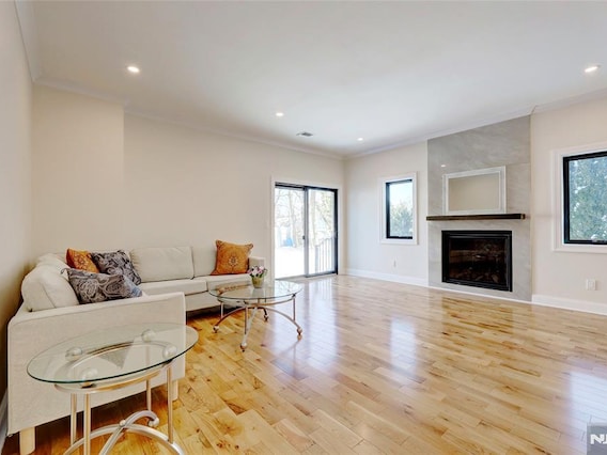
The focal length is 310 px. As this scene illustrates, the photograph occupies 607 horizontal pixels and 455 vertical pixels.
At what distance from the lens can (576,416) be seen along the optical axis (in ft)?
5.77

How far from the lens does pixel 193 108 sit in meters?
4.21

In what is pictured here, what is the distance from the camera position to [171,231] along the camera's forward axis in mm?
4602

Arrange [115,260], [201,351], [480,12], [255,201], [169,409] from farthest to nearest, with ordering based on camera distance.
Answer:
[255,201], [115,260], [201,351], [480,12], [169,409]

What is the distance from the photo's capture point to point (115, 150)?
12.8 ft

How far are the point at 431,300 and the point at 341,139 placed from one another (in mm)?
3203

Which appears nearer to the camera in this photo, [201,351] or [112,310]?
[112,310]

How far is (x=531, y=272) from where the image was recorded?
14.2ft

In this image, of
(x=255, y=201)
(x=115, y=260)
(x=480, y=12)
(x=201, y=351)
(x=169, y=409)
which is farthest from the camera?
(x=255, y=201)

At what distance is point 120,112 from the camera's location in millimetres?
3934

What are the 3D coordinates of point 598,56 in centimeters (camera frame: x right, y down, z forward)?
(285, -165, 287)

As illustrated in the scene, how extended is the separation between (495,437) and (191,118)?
485cm

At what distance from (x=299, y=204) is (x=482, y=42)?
14.0ft

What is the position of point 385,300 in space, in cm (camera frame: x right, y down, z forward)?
(122, 109, 454)

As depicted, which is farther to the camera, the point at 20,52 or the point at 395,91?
the point at 395,91

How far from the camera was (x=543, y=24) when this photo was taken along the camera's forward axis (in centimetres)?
243

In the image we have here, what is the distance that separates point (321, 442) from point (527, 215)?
437 centimetres

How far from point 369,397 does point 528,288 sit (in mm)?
3678

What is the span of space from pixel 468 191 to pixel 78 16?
5.32 metres

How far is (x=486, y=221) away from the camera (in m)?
4.76

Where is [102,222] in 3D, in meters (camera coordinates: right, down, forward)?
(-2.40, -0.06, 3.75)

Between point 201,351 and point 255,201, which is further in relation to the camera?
point 255,201

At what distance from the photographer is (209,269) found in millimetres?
4552
